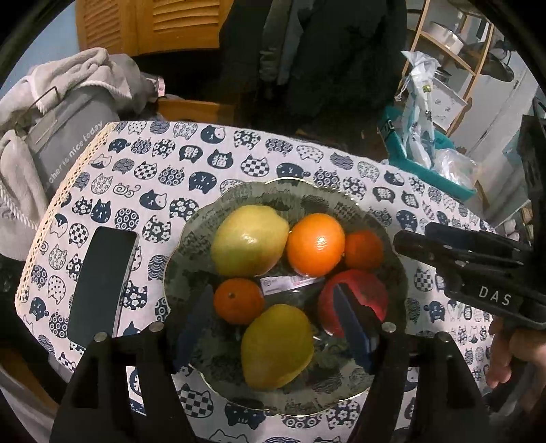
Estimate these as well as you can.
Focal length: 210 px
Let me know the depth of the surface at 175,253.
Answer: 7.3 in
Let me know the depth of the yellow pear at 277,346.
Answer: 5.6 in
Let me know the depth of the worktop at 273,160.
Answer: 11.7 in
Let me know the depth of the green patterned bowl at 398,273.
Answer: 7.8 in
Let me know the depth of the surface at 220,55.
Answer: 15.2 in
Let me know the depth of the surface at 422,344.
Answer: 2.4 in
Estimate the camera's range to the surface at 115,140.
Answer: 11.0 in
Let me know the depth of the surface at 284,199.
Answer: 11.0 in
